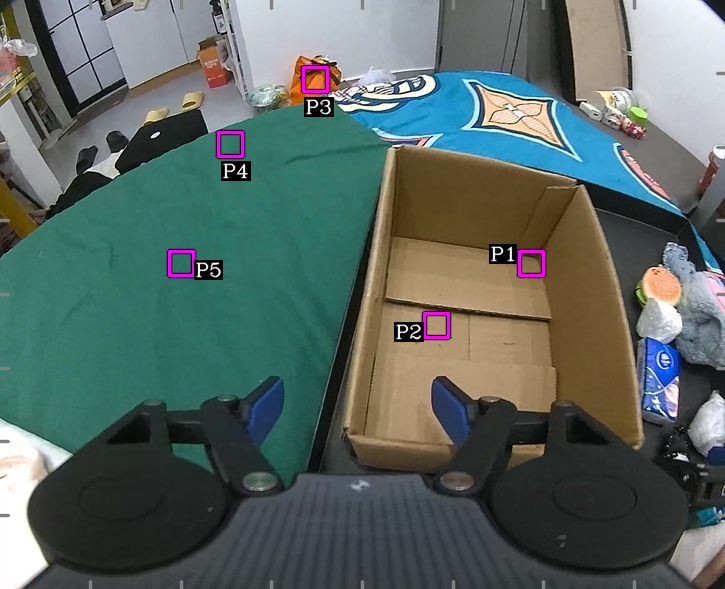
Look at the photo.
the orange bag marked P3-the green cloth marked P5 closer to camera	the green cloth
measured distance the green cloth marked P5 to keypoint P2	26 cm
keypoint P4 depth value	42 cm
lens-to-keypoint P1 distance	27 cm
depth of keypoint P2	25 cm
